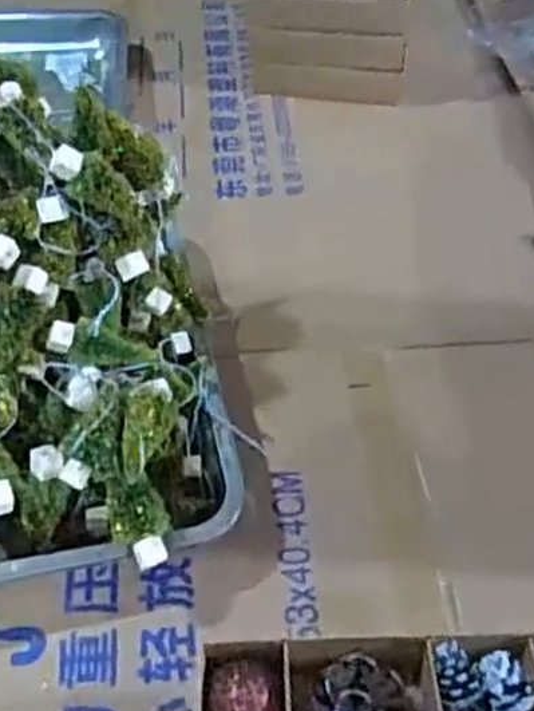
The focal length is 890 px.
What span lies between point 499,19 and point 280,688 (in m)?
0.844

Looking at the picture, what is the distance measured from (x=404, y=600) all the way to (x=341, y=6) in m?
0.590

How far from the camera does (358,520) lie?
2.070 feet

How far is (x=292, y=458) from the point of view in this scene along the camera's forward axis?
658mm

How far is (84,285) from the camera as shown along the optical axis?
609 millimetres

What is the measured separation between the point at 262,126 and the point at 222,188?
10.6 cm

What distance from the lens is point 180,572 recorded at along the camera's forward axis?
600mm

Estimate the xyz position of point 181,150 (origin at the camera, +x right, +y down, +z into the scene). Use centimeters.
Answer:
(-8.8, -21.1, 89.8)

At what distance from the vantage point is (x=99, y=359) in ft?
1.927

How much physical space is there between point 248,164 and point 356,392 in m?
0.304

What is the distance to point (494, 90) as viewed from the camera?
100.5 centimetres

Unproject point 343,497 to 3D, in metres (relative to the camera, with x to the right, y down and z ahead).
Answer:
(0.053, 0.099, 0.640)

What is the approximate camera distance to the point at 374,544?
24.42 inches

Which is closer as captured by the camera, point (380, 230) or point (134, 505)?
point (134, 505)

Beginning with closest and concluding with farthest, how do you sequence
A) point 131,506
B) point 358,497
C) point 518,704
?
point 518,704
point 131,506
point 358,497

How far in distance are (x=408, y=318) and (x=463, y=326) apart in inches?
1.99

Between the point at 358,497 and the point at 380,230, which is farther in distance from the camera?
the point at 380,230

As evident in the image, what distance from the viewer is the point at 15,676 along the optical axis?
21.91 inches

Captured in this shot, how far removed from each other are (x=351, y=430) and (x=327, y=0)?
0.468 m

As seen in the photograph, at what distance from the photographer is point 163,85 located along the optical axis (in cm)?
97.9

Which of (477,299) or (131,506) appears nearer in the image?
(131,506)

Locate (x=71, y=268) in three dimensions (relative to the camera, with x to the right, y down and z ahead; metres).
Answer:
(-0.132, -0.059, 0.593)

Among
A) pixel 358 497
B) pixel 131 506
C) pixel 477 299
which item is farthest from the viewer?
pixel 477 299
